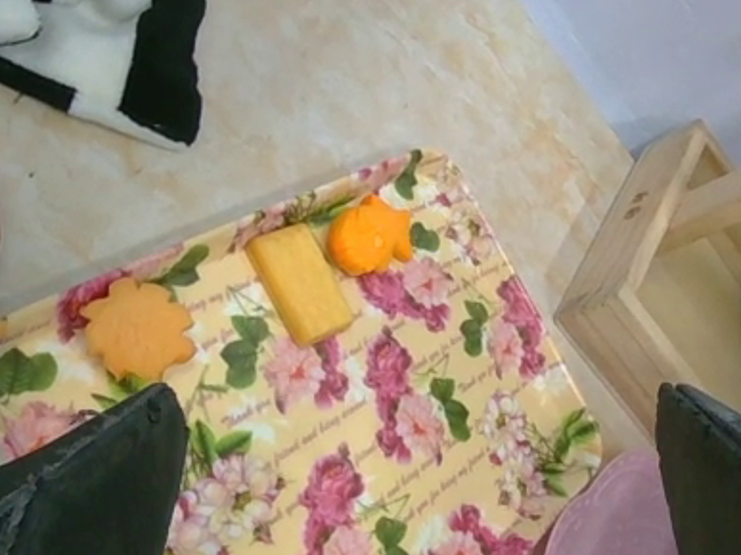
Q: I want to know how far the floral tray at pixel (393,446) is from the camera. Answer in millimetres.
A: roughly 406 millimetres
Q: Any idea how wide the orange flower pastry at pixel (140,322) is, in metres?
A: roughly 0.038 metres
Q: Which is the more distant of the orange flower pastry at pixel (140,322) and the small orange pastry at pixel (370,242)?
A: the small orange pastry
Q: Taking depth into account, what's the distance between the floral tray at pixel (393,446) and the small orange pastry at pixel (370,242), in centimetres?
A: roughly 10.2 centimetres
